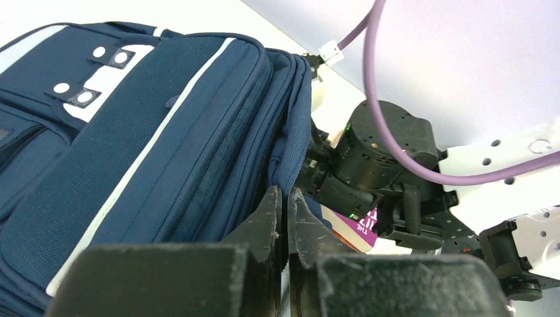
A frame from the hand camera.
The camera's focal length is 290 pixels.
- The spot at pixel (416,133) is it farther from camera than the spot at pixel (74,47)?
a) No
b) Yes
- a)
- Relative to the camera, is the spot at pixel (430,16) farther off than the spot at pixel (334,187)?
a) Yes
b) No
- a)
- How far does the spot at pixel (34,235) lie from the point of view of this shot?
a) 12.9 inches
b) 3.2 inches
c) 26.2 inches
d) 6.4 inches
- d)
- For the spot at pixel (246,84) and the spot at pixel (328,80), which is farther from the camera?
a) the spot at pixel (328,80)
b) the spot at pixel (246,84)
- a)
